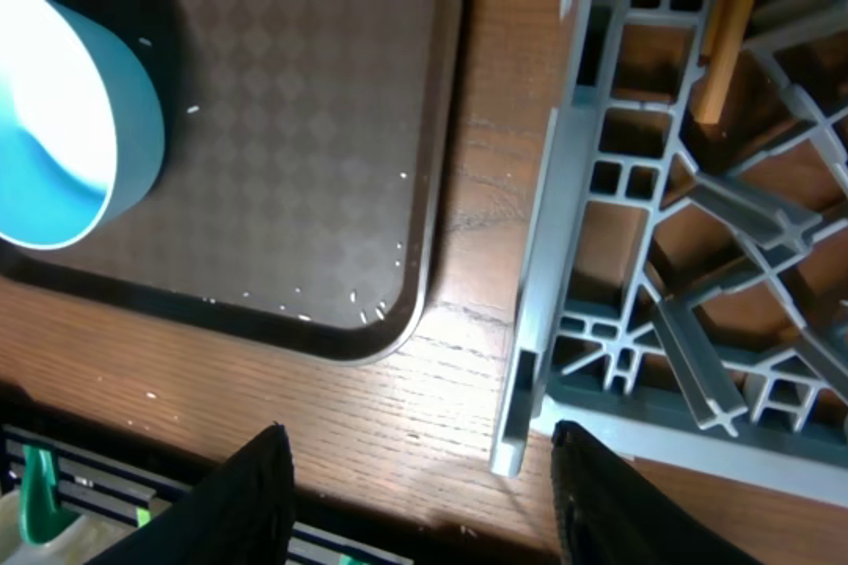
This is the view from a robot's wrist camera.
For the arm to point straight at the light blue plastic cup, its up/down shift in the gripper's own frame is four centimetres up.
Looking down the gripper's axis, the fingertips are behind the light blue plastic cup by twenty-two centimetres.
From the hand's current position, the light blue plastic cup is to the left.
